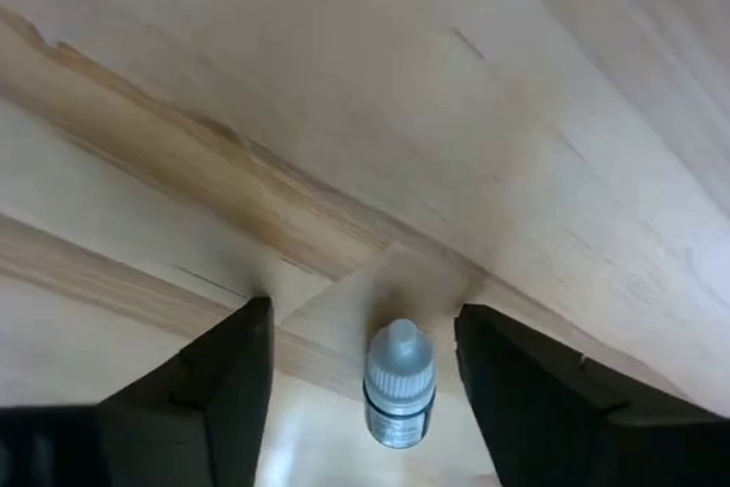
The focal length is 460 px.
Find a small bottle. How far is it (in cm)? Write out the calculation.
Position in the image: (399, 374)
Edge pixels: (364, 383), (434, 383)
Apparent size = 434 - 364 = 70 px
Actual size: about 1.6 cm
Depth = focal length * actual size / apparent size = 460 * 1.6 / 70 = 10.5 cm
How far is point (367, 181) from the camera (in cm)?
7.4
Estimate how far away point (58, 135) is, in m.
0.069
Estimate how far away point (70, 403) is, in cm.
15.1
